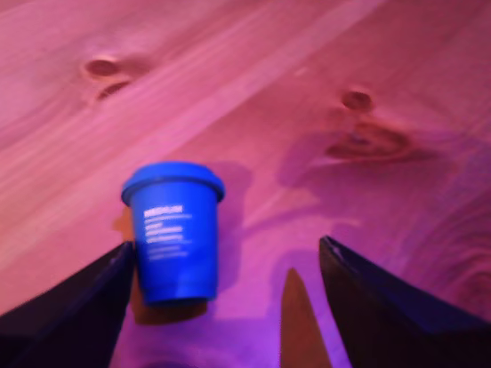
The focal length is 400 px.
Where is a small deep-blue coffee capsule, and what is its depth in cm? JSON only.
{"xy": [173, 235], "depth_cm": 12.3}
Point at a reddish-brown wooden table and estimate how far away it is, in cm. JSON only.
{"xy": [277, 70], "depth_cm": 20.8}
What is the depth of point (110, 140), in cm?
17.8
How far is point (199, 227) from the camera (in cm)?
12.7
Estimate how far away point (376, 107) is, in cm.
19.5
